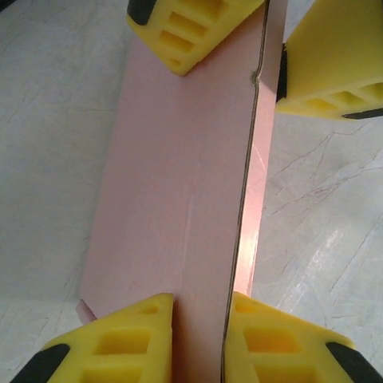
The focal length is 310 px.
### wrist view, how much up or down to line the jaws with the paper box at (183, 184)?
1.2 inches up.

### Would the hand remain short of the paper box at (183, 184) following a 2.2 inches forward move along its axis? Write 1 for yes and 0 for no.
0

